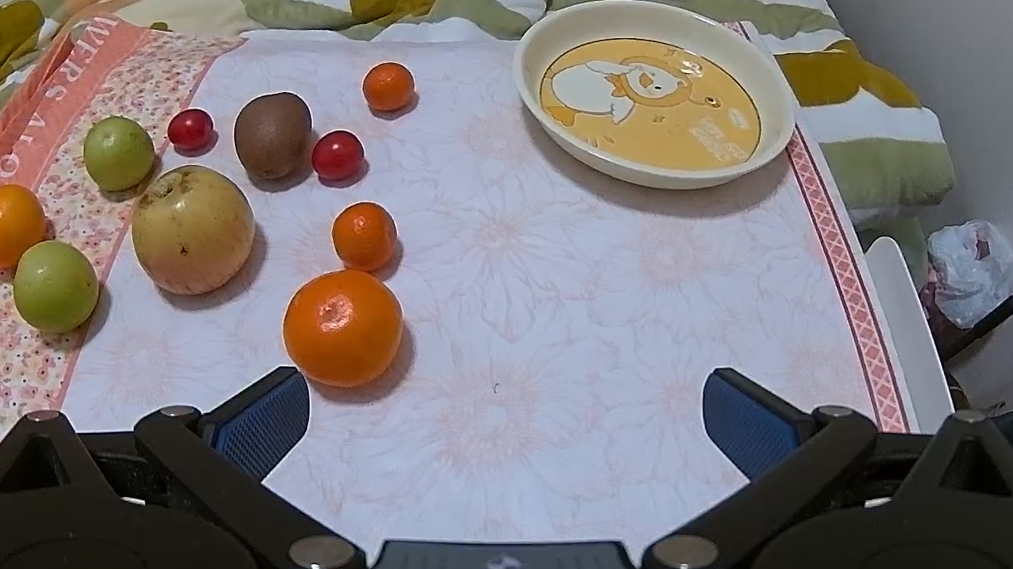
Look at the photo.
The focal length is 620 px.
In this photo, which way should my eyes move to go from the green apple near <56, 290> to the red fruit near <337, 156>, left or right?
right
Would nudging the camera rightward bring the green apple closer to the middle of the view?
no
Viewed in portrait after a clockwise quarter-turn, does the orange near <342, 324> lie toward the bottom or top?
top
